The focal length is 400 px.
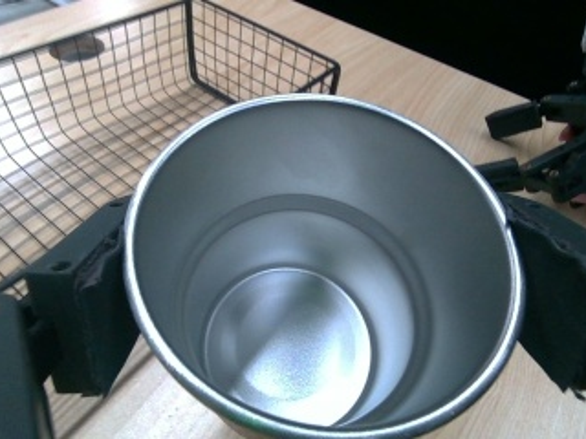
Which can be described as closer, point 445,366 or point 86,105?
point 445,366

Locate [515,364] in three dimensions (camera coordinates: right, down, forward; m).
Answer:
(0.126, 0.082, 0.223)

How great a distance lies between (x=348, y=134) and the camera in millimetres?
98

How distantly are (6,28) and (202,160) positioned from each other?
1.428 feet

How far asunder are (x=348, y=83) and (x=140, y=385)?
319 millimetres

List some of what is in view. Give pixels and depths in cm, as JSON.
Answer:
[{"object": "steel cup", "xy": [323, 266], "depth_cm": 12.7}]

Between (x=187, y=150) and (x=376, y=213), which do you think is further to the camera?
(x=376, y=213)

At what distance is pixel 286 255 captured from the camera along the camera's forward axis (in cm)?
12.5

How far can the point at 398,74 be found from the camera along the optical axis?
0.410 metres

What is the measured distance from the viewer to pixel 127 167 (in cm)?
28.6

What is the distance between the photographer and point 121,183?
277mm

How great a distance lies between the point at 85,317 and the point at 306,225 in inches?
2.67

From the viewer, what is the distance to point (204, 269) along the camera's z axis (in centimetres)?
10.6

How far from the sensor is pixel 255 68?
38.6cm

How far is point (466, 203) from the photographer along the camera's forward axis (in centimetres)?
8.8

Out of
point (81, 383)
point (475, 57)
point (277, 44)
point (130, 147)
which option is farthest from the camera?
point (475, 57)

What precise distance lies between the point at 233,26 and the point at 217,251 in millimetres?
402

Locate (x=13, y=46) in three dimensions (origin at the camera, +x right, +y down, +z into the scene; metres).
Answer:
(-0.264, -0.164, 0.371)
